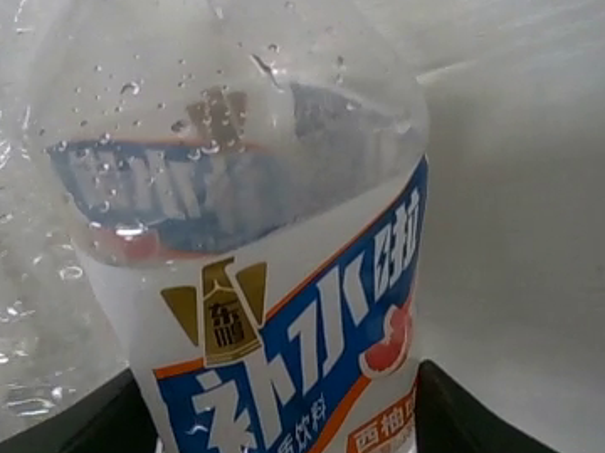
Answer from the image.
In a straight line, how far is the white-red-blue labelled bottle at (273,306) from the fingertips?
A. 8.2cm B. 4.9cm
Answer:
B. 4.9cm
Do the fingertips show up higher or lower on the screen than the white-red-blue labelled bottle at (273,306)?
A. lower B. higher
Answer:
A. lower
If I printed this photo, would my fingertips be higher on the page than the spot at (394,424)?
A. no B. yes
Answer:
B. yes
